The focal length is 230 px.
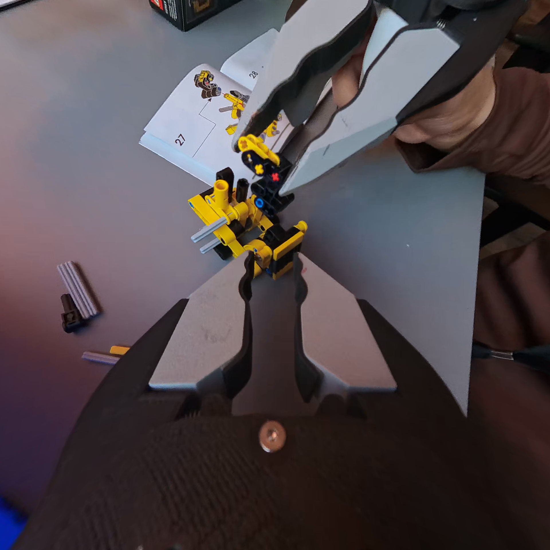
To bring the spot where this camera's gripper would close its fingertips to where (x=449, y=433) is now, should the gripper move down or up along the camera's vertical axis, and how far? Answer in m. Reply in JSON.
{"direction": "down", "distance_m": 0.052}

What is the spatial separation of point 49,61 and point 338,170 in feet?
0.873

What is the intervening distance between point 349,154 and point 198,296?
0.334ft

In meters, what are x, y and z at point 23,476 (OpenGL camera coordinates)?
(-0.122, -0.098, -0.112)

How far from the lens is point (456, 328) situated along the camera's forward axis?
0.198 m

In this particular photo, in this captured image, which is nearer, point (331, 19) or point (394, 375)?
point (394, 375)

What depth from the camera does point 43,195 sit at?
0.517 ft

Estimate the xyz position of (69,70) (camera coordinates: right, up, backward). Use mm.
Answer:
(-174, 174, -196)

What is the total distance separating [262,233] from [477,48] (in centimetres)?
14.5

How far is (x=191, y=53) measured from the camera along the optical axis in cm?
23.7

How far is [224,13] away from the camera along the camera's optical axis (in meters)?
0.271

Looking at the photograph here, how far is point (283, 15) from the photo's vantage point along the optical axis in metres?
0.297

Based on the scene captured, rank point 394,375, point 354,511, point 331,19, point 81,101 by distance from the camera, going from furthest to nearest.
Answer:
point 81,101
point 331,19
point 394,375
point 354,511

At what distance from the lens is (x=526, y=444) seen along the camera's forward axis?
175mm

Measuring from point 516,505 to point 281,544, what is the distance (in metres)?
0.257

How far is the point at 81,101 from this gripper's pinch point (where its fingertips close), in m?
0.206

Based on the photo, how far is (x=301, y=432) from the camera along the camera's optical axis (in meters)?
0.051

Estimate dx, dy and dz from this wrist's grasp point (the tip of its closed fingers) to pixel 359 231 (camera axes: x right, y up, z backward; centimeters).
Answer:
(7.8, 2.5, -5.8)

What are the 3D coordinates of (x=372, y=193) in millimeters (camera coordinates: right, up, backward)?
(97, 81, -229)

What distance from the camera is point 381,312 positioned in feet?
0.616

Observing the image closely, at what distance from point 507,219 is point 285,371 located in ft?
1.665

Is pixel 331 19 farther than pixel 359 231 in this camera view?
No

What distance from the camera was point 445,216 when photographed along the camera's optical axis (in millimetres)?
242

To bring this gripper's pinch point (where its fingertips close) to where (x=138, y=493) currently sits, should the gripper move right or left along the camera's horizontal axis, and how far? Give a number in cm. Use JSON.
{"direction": "left", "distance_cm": 2.5}

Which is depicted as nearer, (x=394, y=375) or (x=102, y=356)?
(x=394, y=375)

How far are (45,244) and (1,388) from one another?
0.084m

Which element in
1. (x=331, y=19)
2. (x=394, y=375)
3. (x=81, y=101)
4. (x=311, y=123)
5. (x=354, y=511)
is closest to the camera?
(x=354, y=511)
